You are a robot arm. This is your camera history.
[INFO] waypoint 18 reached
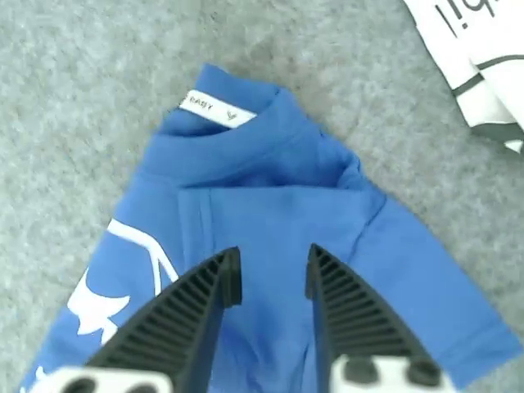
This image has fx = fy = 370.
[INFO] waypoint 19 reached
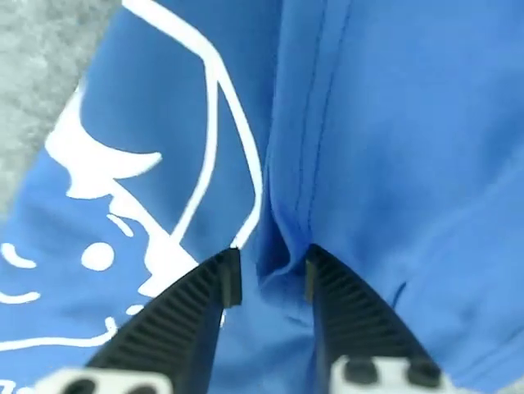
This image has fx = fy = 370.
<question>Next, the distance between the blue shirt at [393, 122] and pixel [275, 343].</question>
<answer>They're about 88 mm apart.</answer>
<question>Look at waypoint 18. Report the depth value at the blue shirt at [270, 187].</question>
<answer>Approximately 183 mm.</answer>
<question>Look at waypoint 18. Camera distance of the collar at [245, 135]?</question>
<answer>Estimated at 185 mm.</answer>
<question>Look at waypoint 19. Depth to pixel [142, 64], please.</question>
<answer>It's 105 mm away.</answer>
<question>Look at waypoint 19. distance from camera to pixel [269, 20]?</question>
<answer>Maybe 102 mm.</answer>
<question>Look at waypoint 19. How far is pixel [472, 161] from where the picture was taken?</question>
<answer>Somewhere near 115 mm.</answer>
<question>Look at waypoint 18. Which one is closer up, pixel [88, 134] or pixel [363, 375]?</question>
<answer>The closer one is pixel [363, 375].</answer>
